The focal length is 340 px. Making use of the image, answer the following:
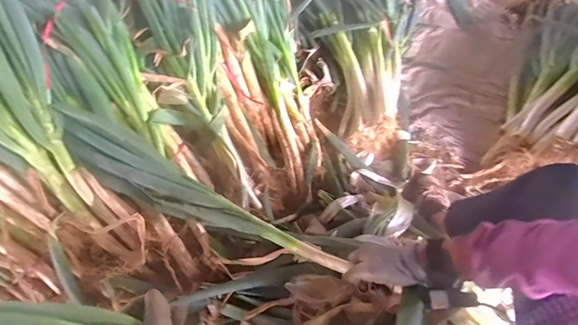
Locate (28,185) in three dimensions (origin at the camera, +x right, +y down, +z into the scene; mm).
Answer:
(-519, 46, 668)

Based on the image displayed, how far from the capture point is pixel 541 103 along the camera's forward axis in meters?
1.123

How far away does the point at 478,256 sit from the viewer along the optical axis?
40.4 centimetres

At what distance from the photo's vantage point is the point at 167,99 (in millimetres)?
838

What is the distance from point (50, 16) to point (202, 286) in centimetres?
65.1

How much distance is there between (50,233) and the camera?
0.671m

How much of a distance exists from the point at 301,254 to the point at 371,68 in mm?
748

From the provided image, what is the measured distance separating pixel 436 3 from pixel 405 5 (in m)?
0.173

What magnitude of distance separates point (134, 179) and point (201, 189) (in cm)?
14.5

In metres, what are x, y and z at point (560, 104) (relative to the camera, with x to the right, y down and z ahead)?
(0.885, -0.188, 1.093)

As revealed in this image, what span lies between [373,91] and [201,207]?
67.3 centimetres

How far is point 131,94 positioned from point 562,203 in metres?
0.841

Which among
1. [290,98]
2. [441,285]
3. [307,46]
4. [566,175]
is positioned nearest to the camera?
[441,285]

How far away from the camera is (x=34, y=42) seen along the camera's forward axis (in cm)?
66.9

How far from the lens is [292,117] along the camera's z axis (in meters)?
1.009

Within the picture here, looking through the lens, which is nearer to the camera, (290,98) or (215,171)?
(215,171)

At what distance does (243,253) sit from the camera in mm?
764

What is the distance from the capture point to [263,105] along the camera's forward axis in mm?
947

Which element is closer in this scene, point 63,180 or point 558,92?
point 63,180

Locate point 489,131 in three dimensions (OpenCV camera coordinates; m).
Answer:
(0.642, -0.099, 1.074)

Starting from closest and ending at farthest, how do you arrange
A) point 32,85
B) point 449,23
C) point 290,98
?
point 32,85 → point 290,98 → point 449,23

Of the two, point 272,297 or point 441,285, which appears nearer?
point 441,285

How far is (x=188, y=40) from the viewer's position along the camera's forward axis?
2.706ft
